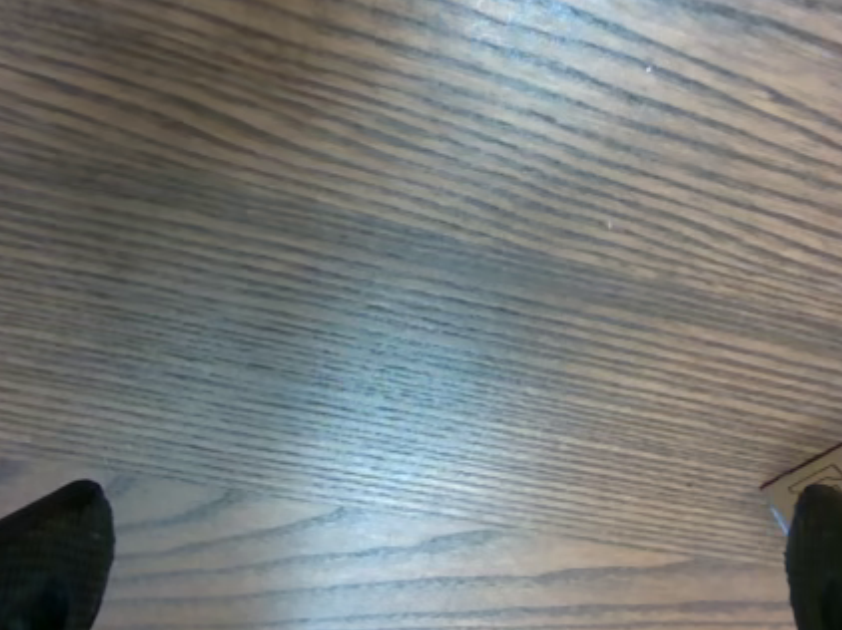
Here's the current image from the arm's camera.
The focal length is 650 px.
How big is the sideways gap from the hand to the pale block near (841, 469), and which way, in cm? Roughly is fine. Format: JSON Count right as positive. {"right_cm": 12}
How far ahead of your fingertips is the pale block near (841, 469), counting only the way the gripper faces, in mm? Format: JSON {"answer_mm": 82}
